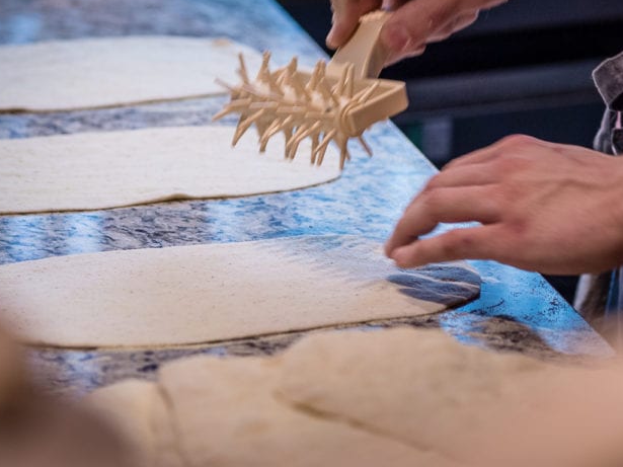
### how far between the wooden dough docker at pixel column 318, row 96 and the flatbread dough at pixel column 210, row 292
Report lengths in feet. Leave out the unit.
0.5

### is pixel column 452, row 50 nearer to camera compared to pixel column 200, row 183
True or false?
false

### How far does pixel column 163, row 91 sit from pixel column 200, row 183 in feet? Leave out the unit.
0.6

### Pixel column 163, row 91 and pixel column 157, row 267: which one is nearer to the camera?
pixel column 157, row 267

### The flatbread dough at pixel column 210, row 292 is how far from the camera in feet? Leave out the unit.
4.0

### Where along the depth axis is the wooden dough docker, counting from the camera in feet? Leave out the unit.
4.2

